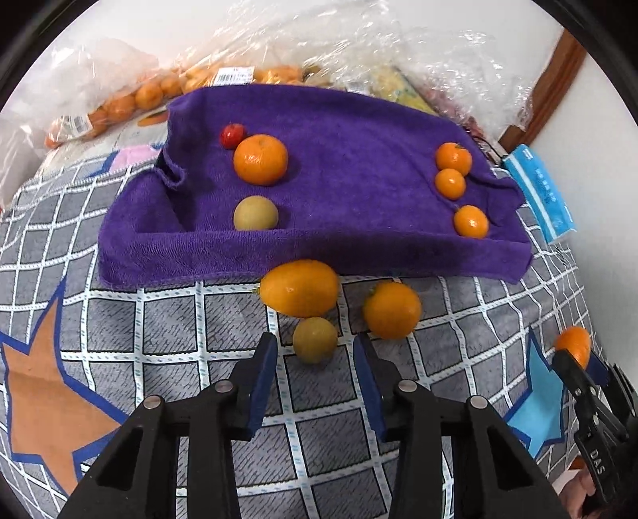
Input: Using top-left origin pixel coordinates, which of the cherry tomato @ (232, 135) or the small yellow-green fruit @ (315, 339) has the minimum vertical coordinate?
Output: the cherry tomato
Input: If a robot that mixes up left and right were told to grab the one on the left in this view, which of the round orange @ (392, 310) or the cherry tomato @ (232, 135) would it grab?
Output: the round orange
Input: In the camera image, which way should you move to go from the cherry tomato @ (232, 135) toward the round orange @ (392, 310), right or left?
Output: right
